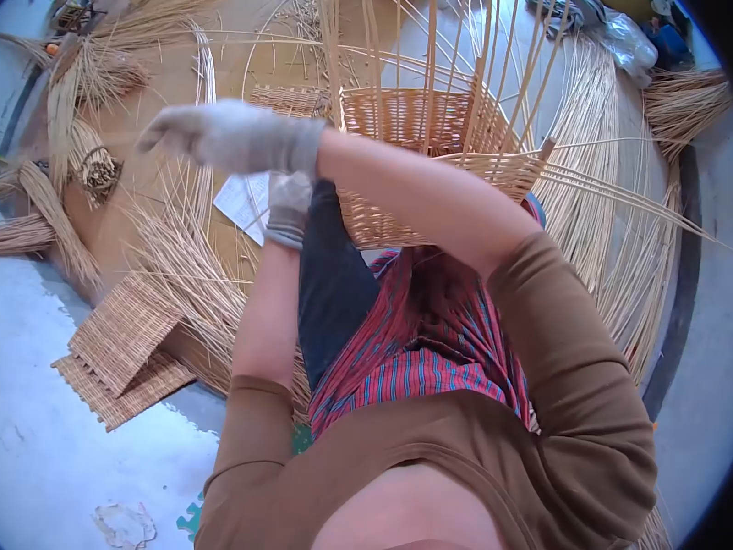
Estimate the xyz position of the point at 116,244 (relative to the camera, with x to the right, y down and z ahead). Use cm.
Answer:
(-105.3, -13.1, 84.5)

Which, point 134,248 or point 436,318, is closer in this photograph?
point 436,318

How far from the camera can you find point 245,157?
192 mm

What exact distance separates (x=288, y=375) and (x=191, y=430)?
1.888 feet

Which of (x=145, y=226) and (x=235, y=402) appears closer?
(x=235, y=402)

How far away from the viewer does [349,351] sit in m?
0.46

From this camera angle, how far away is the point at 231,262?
83.5 cm

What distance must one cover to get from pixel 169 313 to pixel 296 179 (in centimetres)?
74.0

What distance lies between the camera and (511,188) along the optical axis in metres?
0.39

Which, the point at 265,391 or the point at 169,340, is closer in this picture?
the point at 265,391

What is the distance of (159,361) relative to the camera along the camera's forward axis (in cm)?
78.6

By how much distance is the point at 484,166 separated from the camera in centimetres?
35.6

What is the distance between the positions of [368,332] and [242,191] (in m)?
0.65

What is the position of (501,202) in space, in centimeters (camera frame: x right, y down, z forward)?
(11.1, -5.8, 20.6)

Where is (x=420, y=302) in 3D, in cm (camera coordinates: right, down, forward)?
(12.4, 6.2, 64.2)

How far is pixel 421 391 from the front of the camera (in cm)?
37.9

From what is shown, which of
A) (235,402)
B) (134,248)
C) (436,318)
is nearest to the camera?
(235,402)

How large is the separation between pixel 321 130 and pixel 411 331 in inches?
16.81

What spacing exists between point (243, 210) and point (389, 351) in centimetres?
65.1

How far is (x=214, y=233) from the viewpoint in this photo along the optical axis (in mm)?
836

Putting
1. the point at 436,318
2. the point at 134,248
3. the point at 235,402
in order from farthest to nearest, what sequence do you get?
the point at 134,248, the point at 436,318, the point at 235,402

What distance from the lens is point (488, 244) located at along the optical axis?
22.7 centimetres

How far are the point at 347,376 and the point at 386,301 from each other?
15.4 cm
